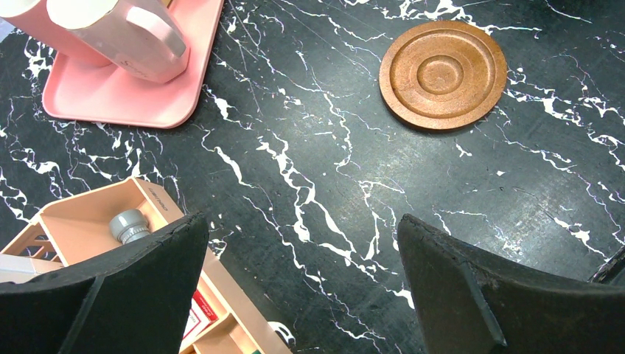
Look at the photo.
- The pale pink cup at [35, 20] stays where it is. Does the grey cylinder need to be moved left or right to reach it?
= left
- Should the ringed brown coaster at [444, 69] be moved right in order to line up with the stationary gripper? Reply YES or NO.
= NO
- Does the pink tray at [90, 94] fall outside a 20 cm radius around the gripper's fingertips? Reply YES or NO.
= YES
